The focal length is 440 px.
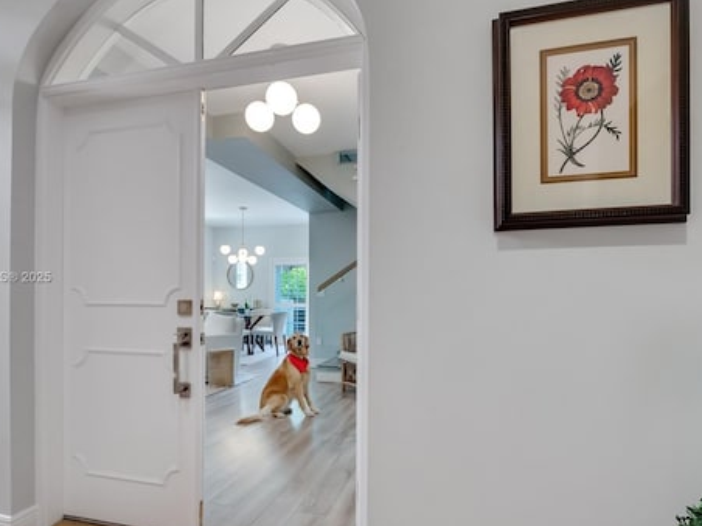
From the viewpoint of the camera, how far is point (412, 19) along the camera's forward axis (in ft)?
5.25

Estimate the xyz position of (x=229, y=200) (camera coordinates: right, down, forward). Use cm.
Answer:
(-219, -110, 790)

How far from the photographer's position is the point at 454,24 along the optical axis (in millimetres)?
1561

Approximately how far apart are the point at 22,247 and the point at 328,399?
11.2ft

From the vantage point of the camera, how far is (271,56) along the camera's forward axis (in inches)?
72.9

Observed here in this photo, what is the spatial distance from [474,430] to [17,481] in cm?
211

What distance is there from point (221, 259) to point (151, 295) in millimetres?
9260

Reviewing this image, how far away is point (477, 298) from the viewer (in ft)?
4.92

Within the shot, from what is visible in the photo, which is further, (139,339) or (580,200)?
(139,339)

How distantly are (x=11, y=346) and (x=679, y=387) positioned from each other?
2688 millimetres

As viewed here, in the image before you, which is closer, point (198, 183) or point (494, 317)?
point (494, 317)

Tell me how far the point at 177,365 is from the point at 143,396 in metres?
0.26

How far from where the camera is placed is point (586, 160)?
141cm

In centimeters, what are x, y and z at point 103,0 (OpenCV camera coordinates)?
(-118, -124, 212)

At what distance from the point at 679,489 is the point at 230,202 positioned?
7659 millimetres

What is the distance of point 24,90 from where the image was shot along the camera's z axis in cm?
212

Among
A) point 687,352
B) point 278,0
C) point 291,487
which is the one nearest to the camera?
point 687,352

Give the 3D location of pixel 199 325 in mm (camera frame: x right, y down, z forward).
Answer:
(-714, 297, 2046)

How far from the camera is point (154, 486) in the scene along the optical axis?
6.74 feet

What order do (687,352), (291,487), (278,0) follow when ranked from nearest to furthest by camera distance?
(687,352) < (278,0) < (291,487)

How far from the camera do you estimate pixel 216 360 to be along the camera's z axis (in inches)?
210

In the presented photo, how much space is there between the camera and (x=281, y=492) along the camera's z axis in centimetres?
252

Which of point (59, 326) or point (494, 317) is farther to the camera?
point (59, 326)
